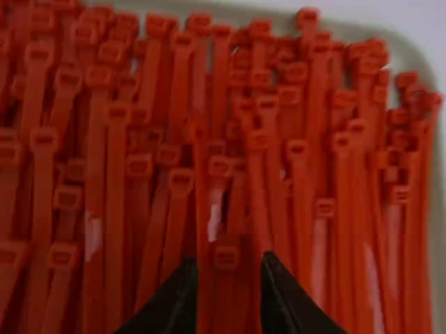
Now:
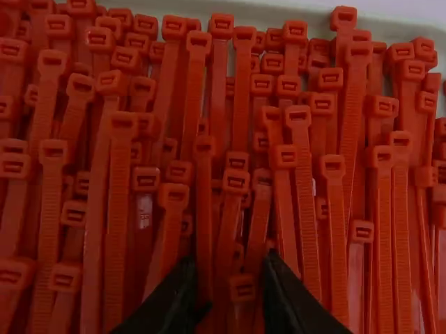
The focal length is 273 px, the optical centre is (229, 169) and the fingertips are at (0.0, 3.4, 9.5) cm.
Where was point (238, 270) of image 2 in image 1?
[220, 242]
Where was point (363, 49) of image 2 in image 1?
[324, 47]
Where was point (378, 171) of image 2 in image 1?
[337, 155]
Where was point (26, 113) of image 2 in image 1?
[12, 103]
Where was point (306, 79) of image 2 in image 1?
[276, 73]
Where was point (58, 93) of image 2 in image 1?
[45, 85]
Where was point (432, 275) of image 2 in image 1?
[384, 248]
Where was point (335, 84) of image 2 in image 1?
[300, 78]
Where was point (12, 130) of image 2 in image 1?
[0, 120]
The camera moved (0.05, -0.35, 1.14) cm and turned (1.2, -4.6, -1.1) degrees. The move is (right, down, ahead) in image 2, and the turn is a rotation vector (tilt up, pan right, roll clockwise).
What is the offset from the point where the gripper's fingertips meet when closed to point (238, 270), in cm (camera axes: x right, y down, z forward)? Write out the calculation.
Same point in image 1: (220, 242)
Lens distortion: small
Without the rotation = (220, 242) rotated by (-1.2, 4.6, 1.1) degrees = (240, 248)
Disparity in y = 248 − 270 = -22 px
Pixels from centre = 248 − 169 = 79 px
Depth = (focal length × move down − pixels from centre × move ahead) / disparity = (273 × (-0.35) − 79 × 1.14) / (-22) = (-95.55 − 90.06) / (-22) = -185.61 / (-22) = 8.4 cm
Right of the camera = (x − centre x) × depth / focal length = (238 − 229) × 8.4 / 273 = 0.3 cm
Down from the camera = (y − centre y) × depth / focal length = (270 − 169) × 8.4 / 273 = 3.1 cm
Offset = (right, down, depth) − fingertips = (0.3, 3.1, 8.4) − (0.0, 3.4, 9.5) = (0.3, -0.3, -1.1) cm
Between the fingers? yes
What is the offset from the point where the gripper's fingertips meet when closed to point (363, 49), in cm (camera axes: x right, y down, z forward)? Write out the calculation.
Same point in image 1: (324, 47)
Lens distortion: small
Without the rotation = (324, 47) rotated by (-1.2, 4.6, 1.1) degrees = (351, 52)
Disparity in x = 351 − 363 = -12 px
Pixels from centre = 351 − 229 = 122 px
Depth = (focal length × move right − pixels from centre × move ahead) / disparity = (273 × 0.05 − 122 × 1.14) / (-12) = (13.65 − 139.08) / (-12) = -125.43 / (-12) = 10.5 cm
Right of the camera ≈ 5.2 cm
Down from the camera ≈ -4.7 cm
Offset = (right, down, depth) − fingertips = (5.2, -4.7, 10.5) − (0.0, 3.4, 9.5) = (5.2, -8.1, 1.0) cm
Between the fingers? no
